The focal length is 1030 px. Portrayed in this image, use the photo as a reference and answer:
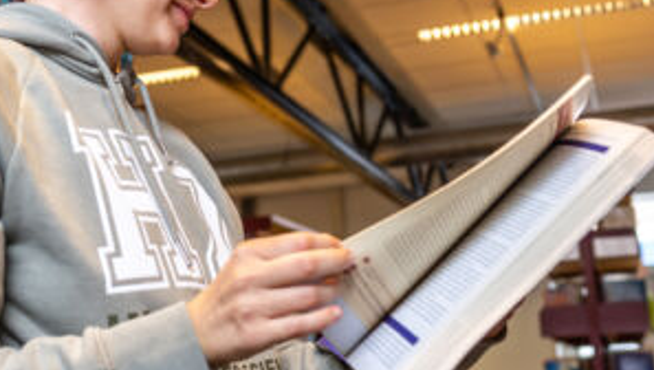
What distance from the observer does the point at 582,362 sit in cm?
706

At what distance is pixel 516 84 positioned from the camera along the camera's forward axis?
29.1ft

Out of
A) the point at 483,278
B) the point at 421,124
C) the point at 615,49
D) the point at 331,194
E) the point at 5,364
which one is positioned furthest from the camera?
the point at 331,194

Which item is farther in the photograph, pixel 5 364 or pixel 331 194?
pixel 331 194

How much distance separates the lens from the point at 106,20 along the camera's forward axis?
3.58ft

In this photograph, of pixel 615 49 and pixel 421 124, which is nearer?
pixel 615 49

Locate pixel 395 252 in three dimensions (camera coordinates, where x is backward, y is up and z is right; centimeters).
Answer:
(-85, -5, 6)

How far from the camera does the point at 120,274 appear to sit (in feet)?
2.95

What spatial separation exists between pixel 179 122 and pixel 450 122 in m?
2.59

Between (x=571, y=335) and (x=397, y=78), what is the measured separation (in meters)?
2.69

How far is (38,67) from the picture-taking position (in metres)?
0.98

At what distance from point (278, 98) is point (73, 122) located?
575 cm

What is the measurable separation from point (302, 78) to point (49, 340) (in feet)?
25.0

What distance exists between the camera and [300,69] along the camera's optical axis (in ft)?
26.5

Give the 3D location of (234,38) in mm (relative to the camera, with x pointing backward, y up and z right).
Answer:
(-7230, 1042, -658)

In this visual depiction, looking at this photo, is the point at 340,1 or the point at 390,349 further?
the point at 340,1

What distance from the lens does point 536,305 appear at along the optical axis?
37.1 feet

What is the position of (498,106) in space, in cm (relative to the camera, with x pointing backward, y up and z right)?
(-952, 72, 157)

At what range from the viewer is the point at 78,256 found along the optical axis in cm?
88

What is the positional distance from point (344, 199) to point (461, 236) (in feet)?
35.8

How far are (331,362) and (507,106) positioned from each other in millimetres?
8662

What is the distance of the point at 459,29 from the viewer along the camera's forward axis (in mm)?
7256

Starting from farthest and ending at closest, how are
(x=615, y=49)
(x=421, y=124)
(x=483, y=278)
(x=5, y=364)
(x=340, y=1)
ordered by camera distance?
(x=421, y=124) → (x=615, y=49) → (x=340, y=1) → (x=483, y=278) → (x=5, y=364)
